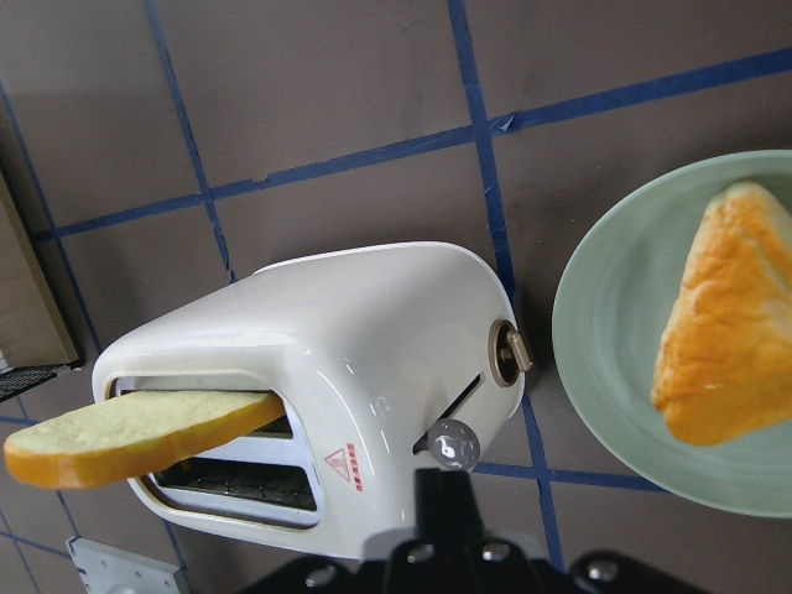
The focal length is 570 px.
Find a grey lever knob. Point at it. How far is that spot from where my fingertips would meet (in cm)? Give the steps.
Where the fingertips would meet: pixel (442, 508), depth ≈ 16.0 cm
Grey lever knob: pixel (454, 446), depth ≈ 25.1 cm
Forward = object depth − fingertip depth = 25.1 − 16.0 = 9.1 cm
Right of the fingertips ≈ 1.2 cm
Down from the fingertips ≈ 0.7 cm
Distance = √(forward² + right² + down²) = √(9.1² + 1.2² + 0.7²) = 9.2 cm
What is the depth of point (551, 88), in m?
0.315
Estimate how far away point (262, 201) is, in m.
0.446
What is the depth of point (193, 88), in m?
0.441
